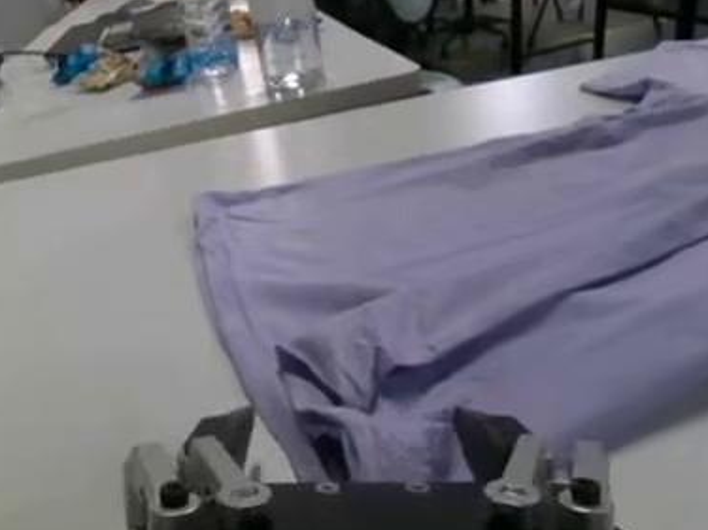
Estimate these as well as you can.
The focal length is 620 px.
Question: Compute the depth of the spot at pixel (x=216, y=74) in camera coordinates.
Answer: The camera is separated from the spot at pixel (x=216, y=74) by 76.2 centimeters.

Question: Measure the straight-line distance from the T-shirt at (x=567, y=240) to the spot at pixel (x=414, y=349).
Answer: Going straight from the T-shirt at (x=567, y=240) to the spot at pixel (x=414, y=349) covers 11.6 centimeters.

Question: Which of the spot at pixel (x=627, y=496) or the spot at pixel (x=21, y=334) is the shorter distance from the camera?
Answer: Of the spot at pixel (x=627, y=496) and the spot at pixel (x=21, y=334), the shallower in depth is the spot at pixel (x=627, y=496).

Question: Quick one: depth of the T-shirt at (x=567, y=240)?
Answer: The scene depth at the T-shirt at (x=567, y=240) is 32.7 centimeters.

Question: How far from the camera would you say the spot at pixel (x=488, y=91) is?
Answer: In camera coordinates, the spot at pixel (x=488, y=91) has a depth of 55.3 centimeters.

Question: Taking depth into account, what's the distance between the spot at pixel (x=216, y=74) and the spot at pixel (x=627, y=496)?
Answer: Going straight from the spot at pixel (x=216, y=74) to the spot at pixel (x=627, y=496) covers 69.0 centimeters.

